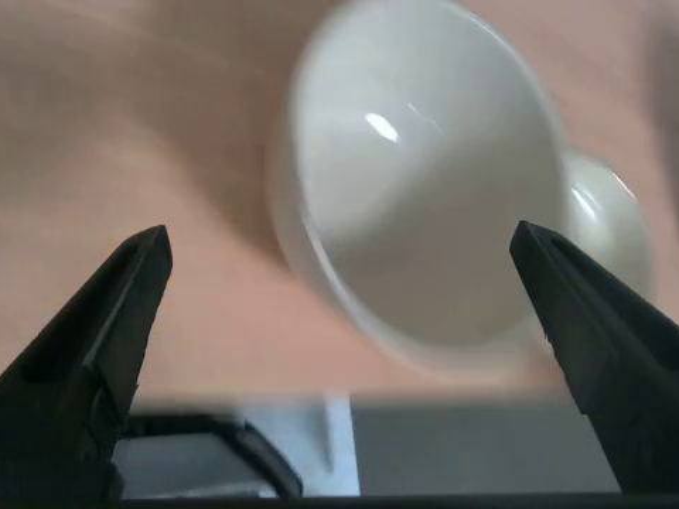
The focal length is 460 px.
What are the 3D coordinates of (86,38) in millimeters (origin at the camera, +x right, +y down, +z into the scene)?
(-90, -77, 158)

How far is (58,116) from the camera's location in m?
0.149

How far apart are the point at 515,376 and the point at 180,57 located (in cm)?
23.9

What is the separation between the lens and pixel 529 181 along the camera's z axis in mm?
207

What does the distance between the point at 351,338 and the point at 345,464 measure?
100.1 cm

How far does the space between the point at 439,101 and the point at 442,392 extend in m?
0.139

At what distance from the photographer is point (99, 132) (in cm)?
15.6

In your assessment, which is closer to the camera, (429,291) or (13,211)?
(13,211)

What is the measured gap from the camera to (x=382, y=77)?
0.191 metres

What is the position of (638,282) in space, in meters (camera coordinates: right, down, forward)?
(0.201, 0.019, 0.322)

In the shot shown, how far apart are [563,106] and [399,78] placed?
212 mm

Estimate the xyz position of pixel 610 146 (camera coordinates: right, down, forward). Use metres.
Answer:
(0.217, -0.087, 0.384)

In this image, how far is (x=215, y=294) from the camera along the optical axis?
0.172m

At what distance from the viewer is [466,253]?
0.694 ft

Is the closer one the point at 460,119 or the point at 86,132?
the point at 86,132

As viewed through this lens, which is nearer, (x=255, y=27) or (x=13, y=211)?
(x=13, y=211)

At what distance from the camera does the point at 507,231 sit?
20.8 cm

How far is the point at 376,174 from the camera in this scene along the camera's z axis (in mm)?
215

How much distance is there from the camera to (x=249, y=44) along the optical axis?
19.7 cm

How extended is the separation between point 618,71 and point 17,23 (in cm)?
44.8

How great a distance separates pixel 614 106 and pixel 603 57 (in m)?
0.043
